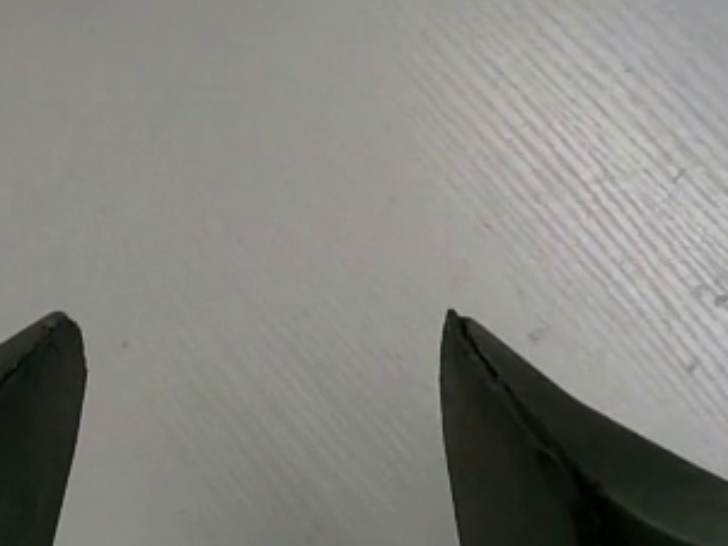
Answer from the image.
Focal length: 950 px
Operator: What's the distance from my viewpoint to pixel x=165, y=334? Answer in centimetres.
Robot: approx. 34.2 cm
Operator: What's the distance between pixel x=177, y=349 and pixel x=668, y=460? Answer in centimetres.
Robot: approx. 26.5 cm
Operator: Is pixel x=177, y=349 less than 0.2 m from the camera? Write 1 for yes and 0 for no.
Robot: 0
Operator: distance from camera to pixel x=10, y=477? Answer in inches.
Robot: approx. 4.4 in
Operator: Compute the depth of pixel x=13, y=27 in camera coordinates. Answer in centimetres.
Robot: approx. 37.3 cm
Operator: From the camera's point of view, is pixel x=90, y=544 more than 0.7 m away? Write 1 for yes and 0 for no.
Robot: 0
